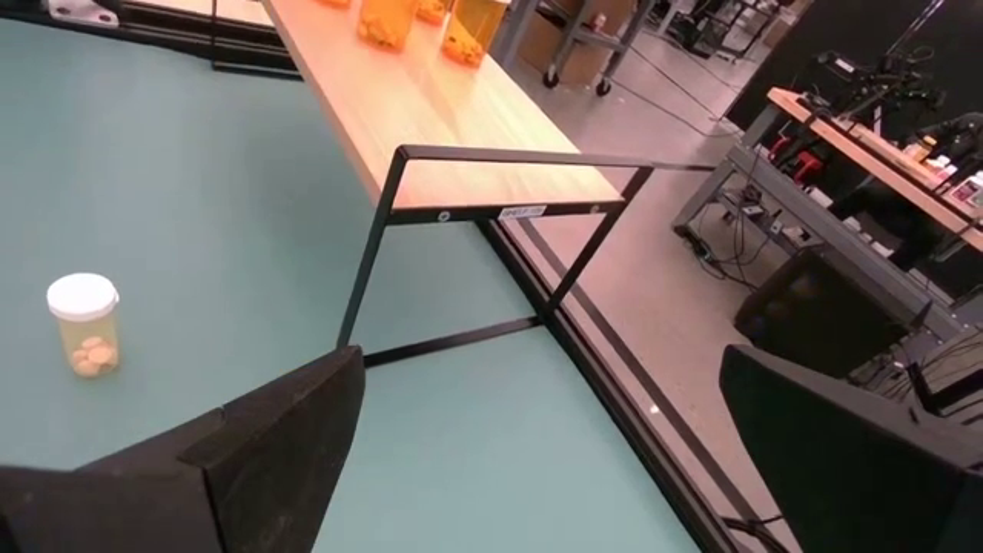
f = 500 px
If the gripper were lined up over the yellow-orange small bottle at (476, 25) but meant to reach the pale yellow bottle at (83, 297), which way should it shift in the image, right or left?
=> left
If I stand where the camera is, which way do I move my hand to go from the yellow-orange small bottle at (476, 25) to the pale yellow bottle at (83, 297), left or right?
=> left
